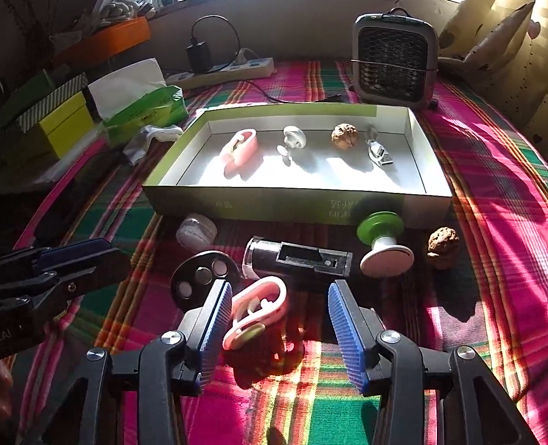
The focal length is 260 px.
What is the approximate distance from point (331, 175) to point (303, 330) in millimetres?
140

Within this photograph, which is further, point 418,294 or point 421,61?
point 421,61

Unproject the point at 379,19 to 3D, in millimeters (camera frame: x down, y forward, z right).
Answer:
(-255, 240, 132)

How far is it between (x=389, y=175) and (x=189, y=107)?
35.0 centimetres

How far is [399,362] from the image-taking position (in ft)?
0.208

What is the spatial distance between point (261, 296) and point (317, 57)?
0.614m

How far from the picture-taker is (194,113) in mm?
382

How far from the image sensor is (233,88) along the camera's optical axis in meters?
0.438

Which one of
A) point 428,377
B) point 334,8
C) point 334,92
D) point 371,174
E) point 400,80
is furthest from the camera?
point 334,8

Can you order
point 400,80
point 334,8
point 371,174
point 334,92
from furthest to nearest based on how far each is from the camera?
1. point 334,8
2. point 334,92
3. point 400,80
4. point 371,174

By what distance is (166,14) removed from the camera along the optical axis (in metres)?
0.514

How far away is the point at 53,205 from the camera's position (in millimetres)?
281

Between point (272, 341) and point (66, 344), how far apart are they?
17.1 centimetres

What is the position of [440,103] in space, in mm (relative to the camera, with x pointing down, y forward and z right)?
(-191, 331, 266)

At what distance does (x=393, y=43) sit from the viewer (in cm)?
25.2

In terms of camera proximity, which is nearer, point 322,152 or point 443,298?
point 443,298

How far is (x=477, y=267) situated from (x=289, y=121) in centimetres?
24.0

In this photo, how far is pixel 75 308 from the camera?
17.0cm

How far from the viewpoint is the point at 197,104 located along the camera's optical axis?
41.1 centimetres

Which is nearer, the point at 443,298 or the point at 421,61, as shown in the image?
the point at 443,298

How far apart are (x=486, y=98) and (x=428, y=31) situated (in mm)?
264

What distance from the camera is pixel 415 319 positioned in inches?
5.37

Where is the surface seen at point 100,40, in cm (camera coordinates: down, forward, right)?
(-42.6, 40.7, -41.2)
